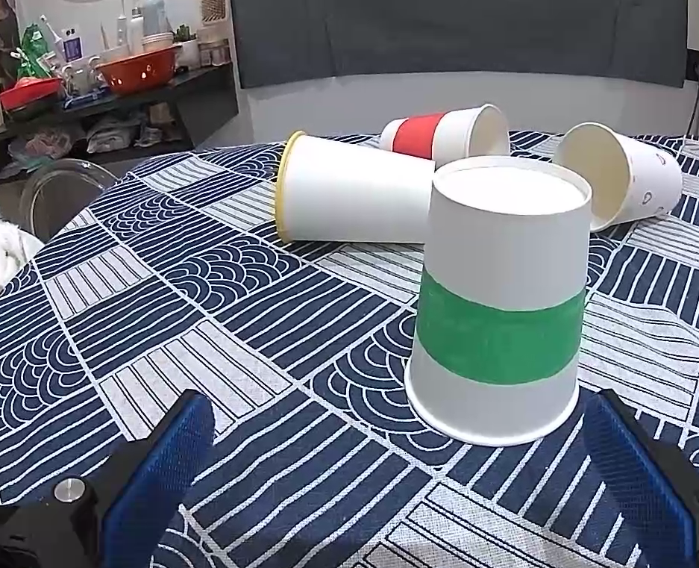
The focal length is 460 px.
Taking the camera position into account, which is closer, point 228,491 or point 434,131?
point 228,491

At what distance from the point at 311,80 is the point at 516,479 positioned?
3.460 feet

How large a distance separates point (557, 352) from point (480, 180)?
0.064m

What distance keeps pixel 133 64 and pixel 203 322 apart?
0.725m

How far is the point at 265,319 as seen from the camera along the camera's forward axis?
241 mm

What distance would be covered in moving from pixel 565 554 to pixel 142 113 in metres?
1.017

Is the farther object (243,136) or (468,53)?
(243,136)

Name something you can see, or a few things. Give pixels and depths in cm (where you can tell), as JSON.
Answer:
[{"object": "patterned tablecloth", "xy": [249, 377], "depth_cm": 20.5}, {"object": "green band", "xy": [500, 345]}]

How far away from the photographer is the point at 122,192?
0.440 metres

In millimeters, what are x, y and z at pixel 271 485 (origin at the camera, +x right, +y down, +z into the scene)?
(-30, 74, 156)

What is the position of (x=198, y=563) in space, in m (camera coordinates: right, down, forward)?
(-0.053, 0.094, 0.128)

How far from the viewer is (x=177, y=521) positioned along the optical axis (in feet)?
0.467

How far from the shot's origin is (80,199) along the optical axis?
0.801 m

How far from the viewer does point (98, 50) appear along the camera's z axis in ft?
3.121

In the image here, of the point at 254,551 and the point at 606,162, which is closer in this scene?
the point at 254,551

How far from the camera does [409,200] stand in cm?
26.5

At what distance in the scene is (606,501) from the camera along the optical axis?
0.426 ft

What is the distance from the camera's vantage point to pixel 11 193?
2.937 ft
